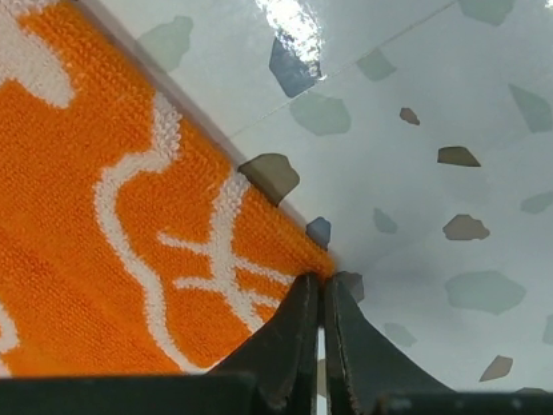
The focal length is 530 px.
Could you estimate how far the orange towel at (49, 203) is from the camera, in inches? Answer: Maybe 5.9 inches.
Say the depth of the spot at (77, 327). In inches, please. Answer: It's roughly 7.0 inches from the lens.
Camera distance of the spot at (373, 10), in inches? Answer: 4.2 inches or so.
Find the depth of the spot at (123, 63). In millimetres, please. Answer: The spot at (123, 63) sits about 125 millimetres away.
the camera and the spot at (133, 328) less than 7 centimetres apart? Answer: no
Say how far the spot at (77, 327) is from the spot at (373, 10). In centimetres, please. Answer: Estimated: 13.6 centimetres.
